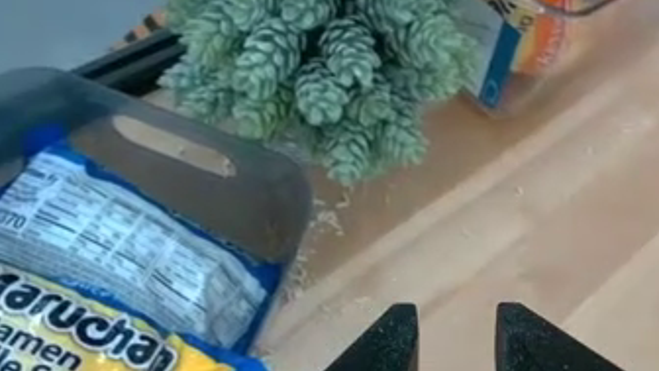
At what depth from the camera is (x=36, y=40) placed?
4.900 ft

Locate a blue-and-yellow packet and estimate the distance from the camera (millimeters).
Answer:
[55, 328], 229 millimeters

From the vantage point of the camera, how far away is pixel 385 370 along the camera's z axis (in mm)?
77

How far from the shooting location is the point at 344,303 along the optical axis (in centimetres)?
32.1

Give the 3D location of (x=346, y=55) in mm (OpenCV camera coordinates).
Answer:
(7, -51, 254)

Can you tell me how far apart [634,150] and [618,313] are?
11.7cm

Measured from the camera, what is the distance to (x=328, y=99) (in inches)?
9.97

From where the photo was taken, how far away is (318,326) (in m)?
0.31

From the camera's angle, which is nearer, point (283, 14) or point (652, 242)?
point (283, 14)

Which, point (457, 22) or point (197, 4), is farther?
point (457, 22)

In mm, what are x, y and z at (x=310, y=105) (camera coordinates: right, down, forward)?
(-7, -31, 254)

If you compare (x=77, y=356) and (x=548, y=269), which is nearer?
(x=77, y=356)

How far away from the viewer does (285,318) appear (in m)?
0.31

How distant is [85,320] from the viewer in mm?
235

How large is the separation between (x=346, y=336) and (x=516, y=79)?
176 millimetres

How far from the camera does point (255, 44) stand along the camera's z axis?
25.7 centimetres

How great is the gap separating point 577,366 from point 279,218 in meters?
0.23

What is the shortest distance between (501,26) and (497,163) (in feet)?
0.28
